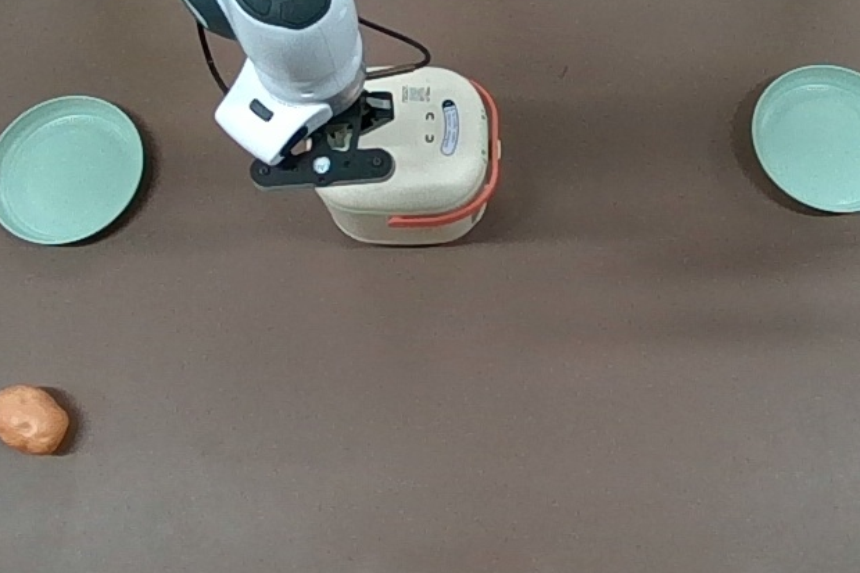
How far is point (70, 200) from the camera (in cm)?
114.4
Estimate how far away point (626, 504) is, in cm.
100.6
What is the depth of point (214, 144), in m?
1.172
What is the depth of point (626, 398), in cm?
104.7
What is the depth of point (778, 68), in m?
1.189
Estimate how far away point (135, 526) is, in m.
1.009
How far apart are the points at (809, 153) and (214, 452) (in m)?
0.799
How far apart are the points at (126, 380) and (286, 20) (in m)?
0.641
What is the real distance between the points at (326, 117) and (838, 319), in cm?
68.7
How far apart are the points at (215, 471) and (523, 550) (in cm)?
35.4
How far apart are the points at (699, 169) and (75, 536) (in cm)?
84.3
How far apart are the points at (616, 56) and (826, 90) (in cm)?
26.9
